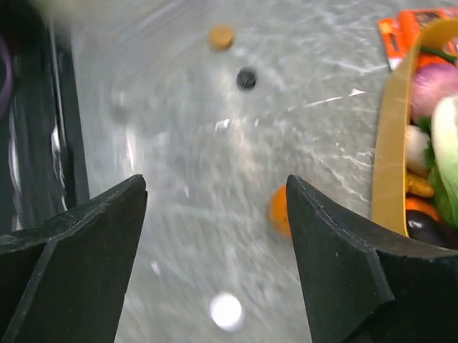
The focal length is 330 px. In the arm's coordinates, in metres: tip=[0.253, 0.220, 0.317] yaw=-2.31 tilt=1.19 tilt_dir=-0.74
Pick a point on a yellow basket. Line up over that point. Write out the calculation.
Yellow basket: pixel (388, 212)
Where the gripper would land: (227, 226)
Gap right in the picture ≈ 0.185 m
Gap up in the picture ≈ 0.011 m
Picture right, in the arm's axes = (cos(yaw), sin(yaw)) = (cos(-2.31), sin(-2.31)) = (-0.674, -0.739)
Picture up, in the arm's axes = (-sin(yaw), cos(yaw)) = (0.739, -0.674)
Move = gap right × picture right + gap up × picture up = 0.185 × (-0.674, -0.739) + 0.011 × (0.739, -0.674) = (-0.117, -0.144) m
Target = tip + move = (0.253, 0.220) + (-0.117, -0.144) = (0.136, 0.076) m
Length of the move = √((-0.117)² + (-0.144)²) = 0.186 m
Already lined up (within 0.02 m)? 0.186 ≥ 0.02, so no
